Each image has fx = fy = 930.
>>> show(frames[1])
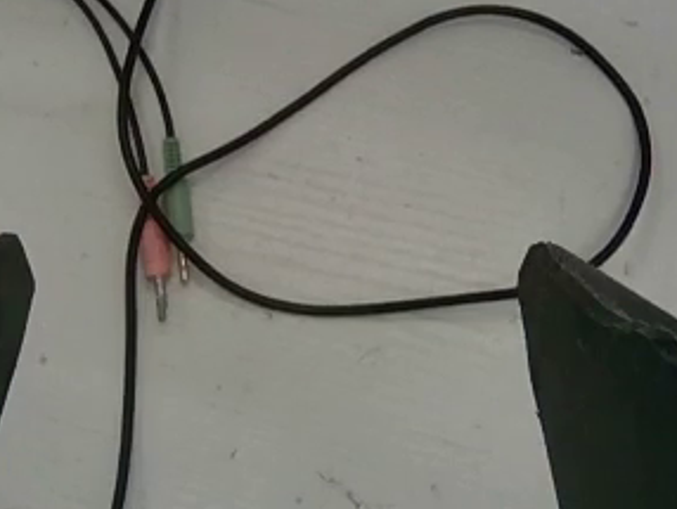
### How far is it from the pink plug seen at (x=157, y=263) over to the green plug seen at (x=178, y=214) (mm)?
The distance of the pink plug seen at (x=157, y=263) from the green plug seen at (x=178, y=214) is about 17 mm.

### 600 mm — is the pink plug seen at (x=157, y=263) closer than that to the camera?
yes

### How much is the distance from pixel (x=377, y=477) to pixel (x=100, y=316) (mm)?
The estimated distance from pixel (x=100, y=316) to pixel (x=377, y=477) is 99 mm.

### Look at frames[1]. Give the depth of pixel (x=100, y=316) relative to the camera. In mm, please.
The z-distance from the camera to pixel (x=100, y=316) is 294 mm.

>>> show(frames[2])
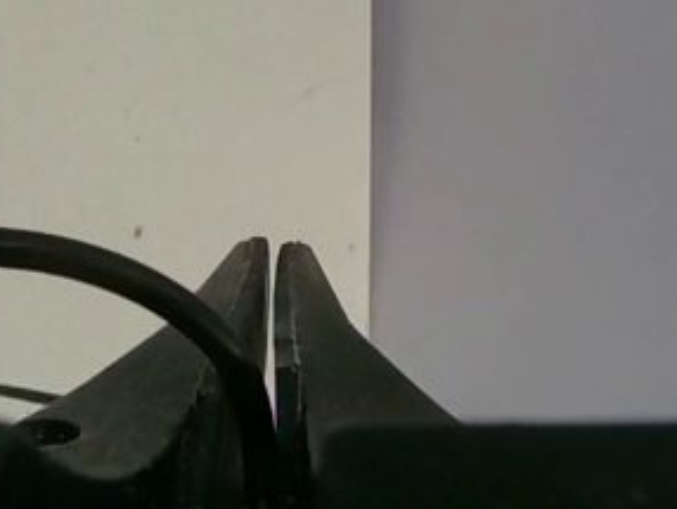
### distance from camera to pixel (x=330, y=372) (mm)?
The camera sees pixel (x=330, y=372) at a depth of 93 mm.

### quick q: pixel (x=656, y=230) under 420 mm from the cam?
no

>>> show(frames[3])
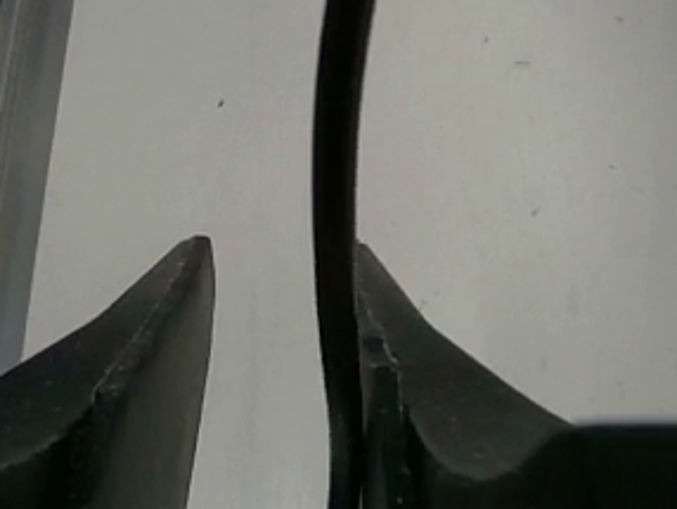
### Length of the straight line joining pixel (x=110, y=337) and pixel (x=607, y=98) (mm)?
A string stretched from pixel (x=110, y=337) to pixel (x=607, y=98) would measure 303 mm.

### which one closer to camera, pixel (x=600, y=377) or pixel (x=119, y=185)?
Comparing pixel (x=600, y=377) and pixel (x=119, y=185), the smaller distance from the camera belongs to pixel (x=600, y=377).

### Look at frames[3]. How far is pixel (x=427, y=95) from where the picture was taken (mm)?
Pixel (x=427, y=95) has a depth from the camera of 379 mm.

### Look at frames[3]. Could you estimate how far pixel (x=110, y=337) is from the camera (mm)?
Pixel (x=110, y=337) is at a depth of 102 mm.

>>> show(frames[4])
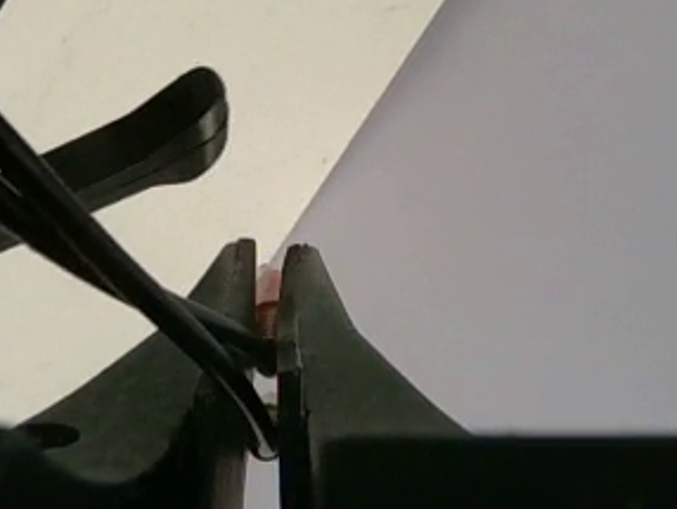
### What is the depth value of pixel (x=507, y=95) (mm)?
In camera coordinates, pixel (x=507, y=95) has a depth of 643 mm.

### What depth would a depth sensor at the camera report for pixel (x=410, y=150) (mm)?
From where the picture was taken, pixel (x=410, y=150) is about 683 mm away.

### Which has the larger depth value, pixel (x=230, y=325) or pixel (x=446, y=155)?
Between pixel (x=230, y=325) and pixel (x=446, y=155), the more distant from the lens is pixel (x=446, y=155).

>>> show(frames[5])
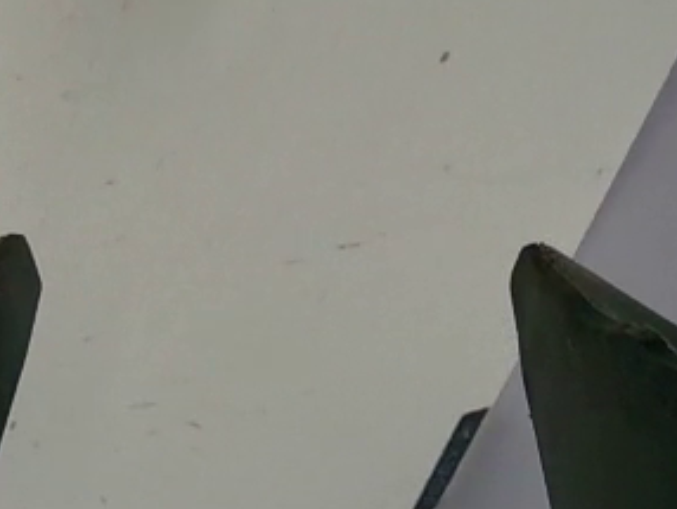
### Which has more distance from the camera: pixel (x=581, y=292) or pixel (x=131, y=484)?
Of the two, pixel (x=131, y=484) and pixel (x=581, y=292), the farther is pixel (x=131, y=484).

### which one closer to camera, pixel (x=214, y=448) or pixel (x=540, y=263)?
Measured from the camera, the closer of pixel (x=214, y=448) and pixel (x=540, y=263) is pixel (x=540, y=263).

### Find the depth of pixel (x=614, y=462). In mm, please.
The distance between the lens and pixel (x=614, y=462) is 106 mm.

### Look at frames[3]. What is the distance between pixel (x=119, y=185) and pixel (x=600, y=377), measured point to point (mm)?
The distance of pixel (x=119, y=185) from pixel (x=600, y=377) is about 203 mm.

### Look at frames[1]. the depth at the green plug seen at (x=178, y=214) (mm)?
The distance from the camera to the green plug seen at (x=178, y=214) is 295 mm.

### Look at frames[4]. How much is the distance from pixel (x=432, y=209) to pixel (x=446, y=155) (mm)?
Between pixel (x=432, y=209) and pixel (x=446, y=155), the distance is 41 mm.

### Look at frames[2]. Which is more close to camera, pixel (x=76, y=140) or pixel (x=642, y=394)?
When pixel (x=76, y=140) and pixel (x=642, y=394) are compared by distance to the camera, the closer is pixel (x=76, y=140).

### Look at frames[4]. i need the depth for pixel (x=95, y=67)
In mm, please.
The camera sees pixel (x=95, y=67) at a depth of 406 mm.

